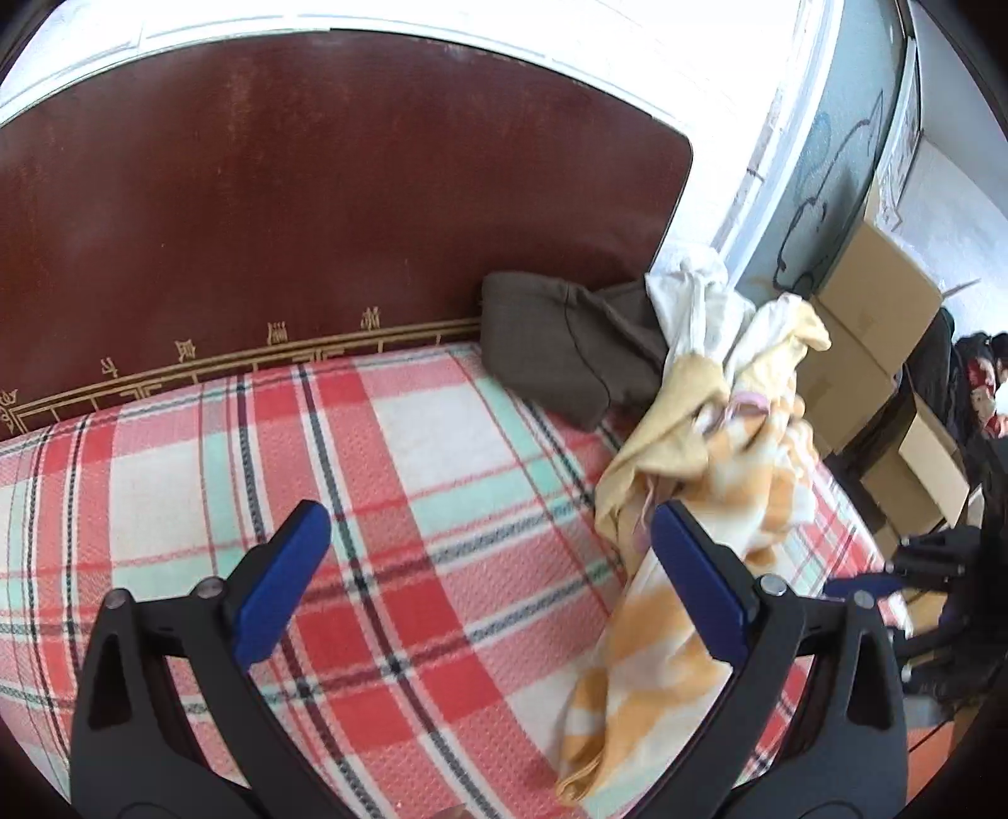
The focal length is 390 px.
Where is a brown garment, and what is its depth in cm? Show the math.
Location: (555, 353)
Edges: (480, 347), (664, 358)
Span in pixels = sqrt((664 - 480)^2 + (358 - 347)^2) = 184 px
Actual span ≈ 15.6 cm
Depth = focal length * actual span / span in pixels = 390 * 15.6 / 184 = 33.1 cm
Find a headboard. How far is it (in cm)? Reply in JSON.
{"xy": [315, 208], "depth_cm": 21.5}
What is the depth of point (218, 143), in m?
0.148
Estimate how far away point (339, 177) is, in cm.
20.7
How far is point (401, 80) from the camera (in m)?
0.173
